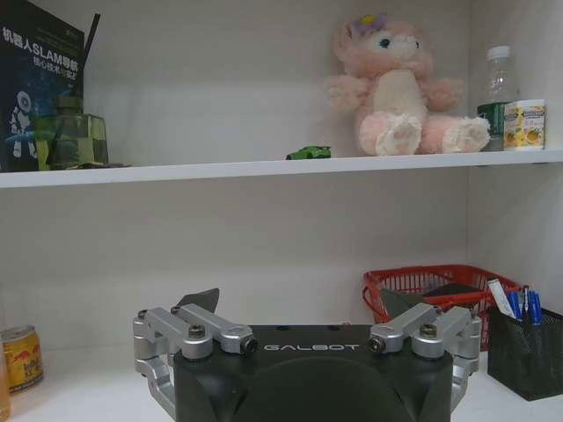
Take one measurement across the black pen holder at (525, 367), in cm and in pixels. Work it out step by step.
Physical size ≈ 12.3 cm
Opposite edges: (525, 312), (525, 398)
Size in the image = 398 − 312 = 86 px
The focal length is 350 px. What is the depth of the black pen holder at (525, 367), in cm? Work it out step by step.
Depth = focal length × physical size / size in the image = 350 × 12.3 / 86 = 50.1 cm
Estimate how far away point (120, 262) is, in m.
0.691
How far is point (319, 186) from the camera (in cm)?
71.7
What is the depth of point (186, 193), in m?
0.689
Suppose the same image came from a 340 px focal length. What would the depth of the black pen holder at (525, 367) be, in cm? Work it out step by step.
Depth = focal length × physical size / size in the image = 340 × 12.3 / 86 = 48.6 cm
